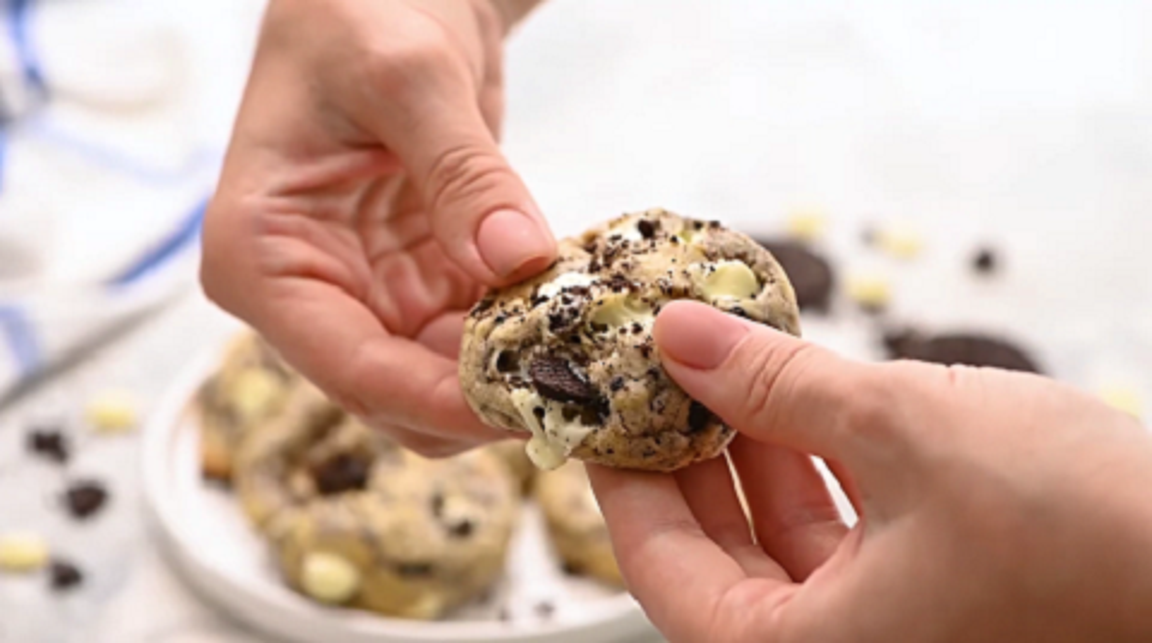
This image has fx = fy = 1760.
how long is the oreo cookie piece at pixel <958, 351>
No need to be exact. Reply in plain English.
Estimated 51mm.

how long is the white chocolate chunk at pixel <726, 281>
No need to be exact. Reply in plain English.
Estimated 15mm.

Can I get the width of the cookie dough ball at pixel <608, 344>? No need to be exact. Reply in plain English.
Maybe 67mm.

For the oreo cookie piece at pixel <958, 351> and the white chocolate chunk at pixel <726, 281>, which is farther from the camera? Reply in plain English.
That would be the oreo cookie piece.

